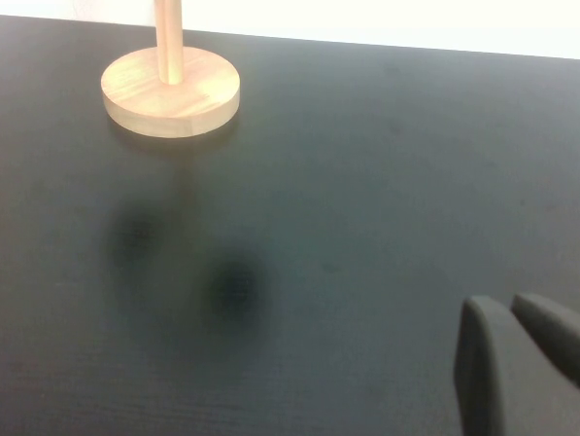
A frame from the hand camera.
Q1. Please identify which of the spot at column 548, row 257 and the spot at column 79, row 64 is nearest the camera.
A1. The spot at column 548, row 257 is closer to the camera.

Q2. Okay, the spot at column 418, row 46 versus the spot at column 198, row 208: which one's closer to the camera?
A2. The spot at column 198, row 208 is closest.

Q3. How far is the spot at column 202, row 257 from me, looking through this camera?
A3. Maybe 327 mm.

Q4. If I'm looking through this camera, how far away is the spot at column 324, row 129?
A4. 442 mm, roughly.

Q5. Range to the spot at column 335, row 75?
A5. Estimated at 513 mm.

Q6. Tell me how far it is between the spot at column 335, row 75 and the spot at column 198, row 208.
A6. About 216 mm, straight-line.

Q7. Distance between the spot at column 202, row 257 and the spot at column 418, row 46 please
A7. Straight line: 354 mm.

